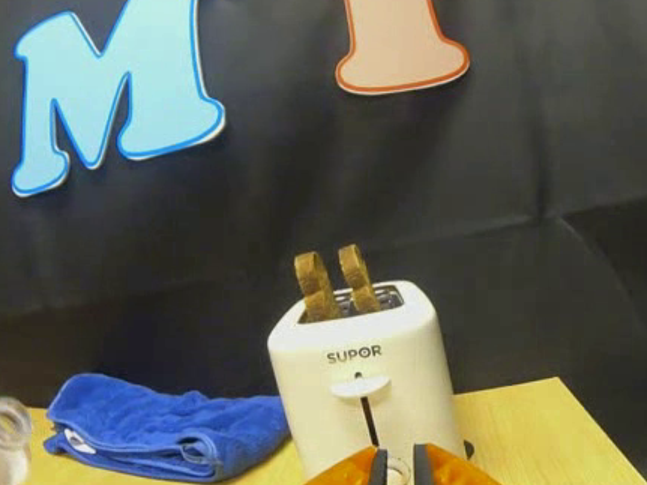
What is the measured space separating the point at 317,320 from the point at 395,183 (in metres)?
0.232

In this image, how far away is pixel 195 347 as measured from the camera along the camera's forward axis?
57.8 cm

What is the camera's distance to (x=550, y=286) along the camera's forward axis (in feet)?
1.661

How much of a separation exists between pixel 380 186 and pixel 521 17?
12.20 inches

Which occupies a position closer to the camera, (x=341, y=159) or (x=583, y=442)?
(x=583, y=442)

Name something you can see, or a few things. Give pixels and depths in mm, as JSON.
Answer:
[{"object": "blue towel", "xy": [167, 425], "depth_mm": 481}, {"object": "toaster", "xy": [362, 373], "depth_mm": 297}]

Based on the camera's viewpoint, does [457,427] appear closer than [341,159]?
Yes

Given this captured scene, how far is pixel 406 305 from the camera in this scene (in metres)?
0.346

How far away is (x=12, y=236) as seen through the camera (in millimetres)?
598

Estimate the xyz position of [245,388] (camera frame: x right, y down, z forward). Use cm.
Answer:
(-10.3, 20.7, 57.5)

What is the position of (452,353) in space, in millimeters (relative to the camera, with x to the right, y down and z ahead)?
(149, 149, 532)

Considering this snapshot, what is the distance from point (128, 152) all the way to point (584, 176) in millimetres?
549

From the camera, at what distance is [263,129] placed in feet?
1.786

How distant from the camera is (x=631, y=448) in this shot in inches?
17.22

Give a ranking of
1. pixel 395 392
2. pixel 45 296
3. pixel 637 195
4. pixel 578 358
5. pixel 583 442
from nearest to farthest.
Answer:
1. pixel 395 392
2. pixel 583 442
3. pixel 637 195
4. pixel 578 358
5. pixel 45 296

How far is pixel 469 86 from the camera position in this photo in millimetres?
522

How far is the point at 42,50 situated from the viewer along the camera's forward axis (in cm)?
58.6

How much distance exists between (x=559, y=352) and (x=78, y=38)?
0.809m
